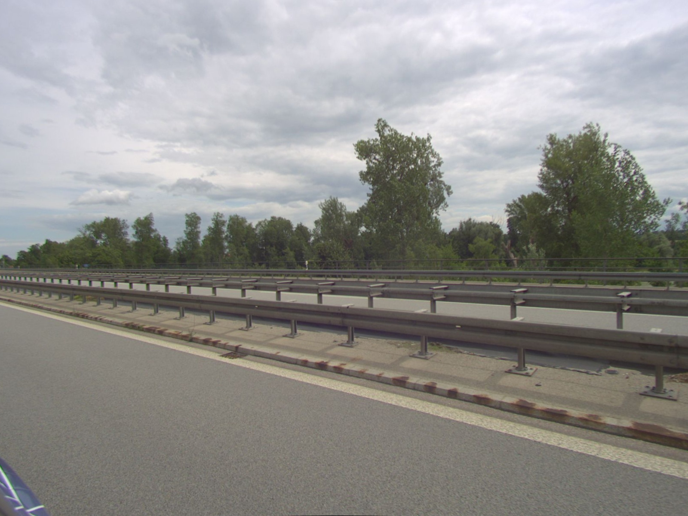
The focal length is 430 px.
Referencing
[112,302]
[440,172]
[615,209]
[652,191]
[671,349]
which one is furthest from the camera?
[440,172]

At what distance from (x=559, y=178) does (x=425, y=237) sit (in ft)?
71.3

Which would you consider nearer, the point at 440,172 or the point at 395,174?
the point at 395,174

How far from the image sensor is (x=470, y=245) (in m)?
79.6

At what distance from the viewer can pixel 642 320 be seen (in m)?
8.27

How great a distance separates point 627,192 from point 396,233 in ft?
81.0

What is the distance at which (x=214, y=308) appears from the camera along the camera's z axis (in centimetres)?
858

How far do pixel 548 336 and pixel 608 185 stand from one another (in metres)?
48.8

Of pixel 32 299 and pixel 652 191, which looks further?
pixel 652 191

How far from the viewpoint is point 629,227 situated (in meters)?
46.3

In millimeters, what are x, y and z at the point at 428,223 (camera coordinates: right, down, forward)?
(9773, -3837, 49733)

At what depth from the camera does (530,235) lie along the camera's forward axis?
197ft

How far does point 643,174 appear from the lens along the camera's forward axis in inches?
1761

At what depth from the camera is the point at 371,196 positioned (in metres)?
59.5

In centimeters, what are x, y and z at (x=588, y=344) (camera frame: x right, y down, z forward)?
(245, 84, 432)

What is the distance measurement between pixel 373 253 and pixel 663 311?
4500cm

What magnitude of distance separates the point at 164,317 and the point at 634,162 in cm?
4881

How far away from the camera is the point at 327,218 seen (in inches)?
2247

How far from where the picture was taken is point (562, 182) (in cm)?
5739

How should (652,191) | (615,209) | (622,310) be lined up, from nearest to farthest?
(622,310)
(652,191)
(615,209)

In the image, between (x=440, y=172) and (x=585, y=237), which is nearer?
(x=585, y=237)

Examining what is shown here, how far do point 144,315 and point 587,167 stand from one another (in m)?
48.9

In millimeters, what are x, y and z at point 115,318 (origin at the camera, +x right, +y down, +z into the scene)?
(-5984, 1534, 11199)
